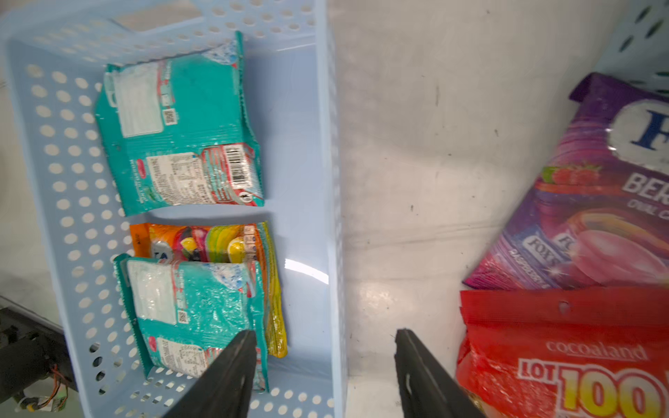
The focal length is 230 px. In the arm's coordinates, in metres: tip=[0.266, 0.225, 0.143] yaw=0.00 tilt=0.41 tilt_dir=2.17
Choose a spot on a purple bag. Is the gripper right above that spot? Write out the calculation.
Purple bag: at (586, 231)
Going straight down, the gripper lands at: (358, 249)
Error right in the picture ~ 0.155 m
Error up in the picture ~ 0.030 m
Picture right, in the arm's axes = (cos(yaw), sin(yaw)) = (cos(0.00), sin(0.00)) = (1.000, 0.000)
Picture up, in the arm's axes = (-sin(yaw), cos(yaw)) = (0.000, 1.000)
Move = error right * picture right + error up * picture up = 0.155 * (1.000, 0.000) + 0.030 * (0.000, 1.000) = (0.155, 0.030) m
Target = tip + move = (0.266, 0.225) + (0.155, 0.030) = (0.421, 0.255) m
Length of the move = sqrt(0.155**2 + 0.030**2) = 0.158 m
Lined up (within 0.02 m)? 0.158 >= 0.02, so no
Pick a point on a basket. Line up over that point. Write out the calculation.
Basket: at (61, 38)
Going straight down, the gripper lands at: (358, 249)
Error right in the picture ~ -0.228 m
Error up in the picture ~ 0.162 m
Picture right, in the arm's axes = (cos(yaw), sin(yaw)) = (cos(0.00), sin(0.00)) = (1.000, 0.000)
Picture up, in the arm's axes = (-sin(yaw), cos(yaw)) = (0.000, 1.000)
Move = error right * picture right + error up * picture up = -0.228 * (1.000, 0.000) + 0.162 * (0.000, 1.000) = (-0.228, 0.162) m
Target = tip + move = (0.266, 0.225) + (-0.228, 0.162) = (0.038, 0.387) m
Length of the move = sqrt((-0.228)**2 + 0.162**2) = 0.280 m
Lined up before the move (within 0.02 m)? 0.280 >= 0.02, so no
